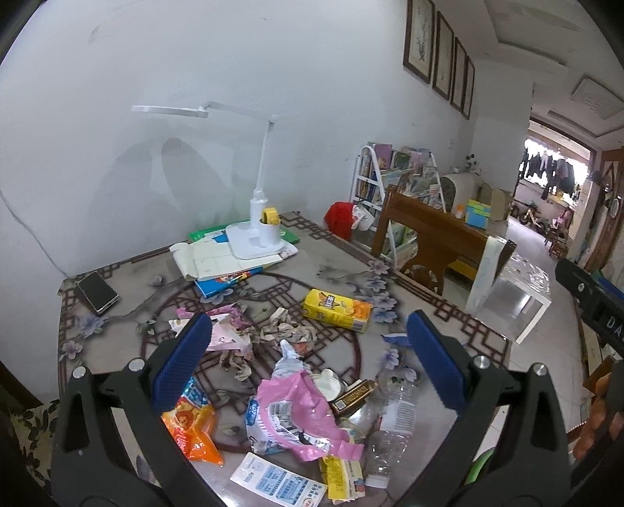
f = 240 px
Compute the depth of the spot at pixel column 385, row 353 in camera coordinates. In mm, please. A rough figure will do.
417 millimeters
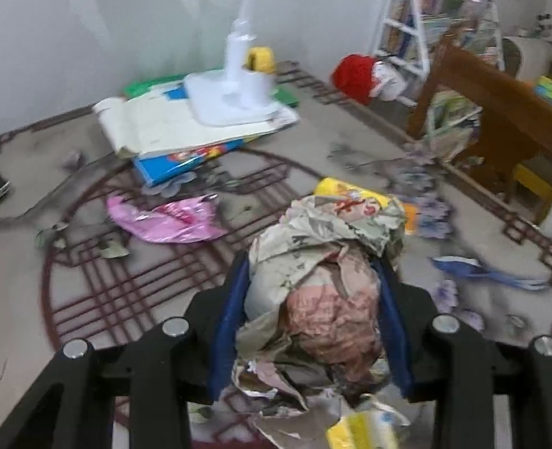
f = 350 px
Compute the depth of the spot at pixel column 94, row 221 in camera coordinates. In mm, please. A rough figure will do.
408 millimeters
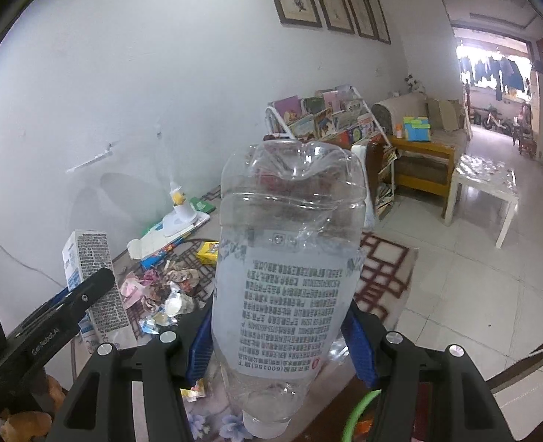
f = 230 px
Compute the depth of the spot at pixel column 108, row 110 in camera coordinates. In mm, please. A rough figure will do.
643 millimeters
